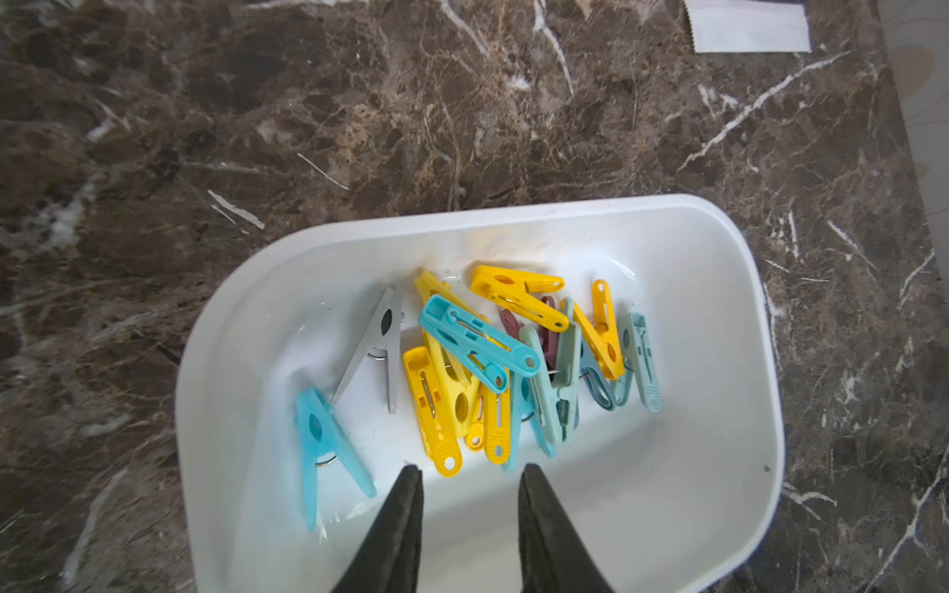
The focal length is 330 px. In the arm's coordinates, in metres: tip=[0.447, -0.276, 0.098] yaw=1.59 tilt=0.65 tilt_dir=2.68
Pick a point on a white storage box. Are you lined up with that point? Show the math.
White storage box: at (667, 483)
Going straight down, the gripper lands at: (426, 428)
Error right in the image ≈ 0.146 m
Error up in the image ≈ -0.044 m
Image right, in the arm's axes = (cos(yaw), sin(yaw)) = (cos(1.59), sin(1.59)) = (-0.019, 1.000)
Image up, in the arm's axes = (-sin(yaw), cos(yaw)) = (-1.000, -0.019)
Move = error right · image right + error up · image up = 0.146 · (-0.019, 1.000) + (-0.044) · (-1.000, -0.019) = (0.041, 0.147) m
Goal = tip + move = (0.447, -0.276) + (0.041, 0.147) = (0.488, -0.129) m
Length of the move = √(0.041² + 0.147²) = 0.153 m
Lined up (within 0.02 m)? 0.153 ≥ 0.02, so no
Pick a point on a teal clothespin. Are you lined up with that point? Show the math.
Teal clothespin: at (466, 336)
Going straight down, the gripper lands at: (426, 428)
Error right in the image ≈ 0.013 m
Error up in the image ≈ 0.039 m
Image right, in the arm's axes = (cos(yaw), sin(yaw)) = (cos(1.59), sin(1.59)) = (-0.019, 1.000)
Image up, in the arm's axes = (-sin(yaw), cos(yaw)) = (-1.000, -0.019)
Move = error right · image right + error up · image up = 0.013 · (-0.019, 1.000) + 0.039 · (-1.000, -0.019) = (-0.039, 0.012) m
Goal = tip + move = (0.447, -0.276) + (-0.039, 0.012) = (0.408, -0.264) m
Length of the move = √((-0.039)² + 0.012²) = 0.041 m
Lined up (within 0.02 m)? 0.041 ≥ 0.02, so no
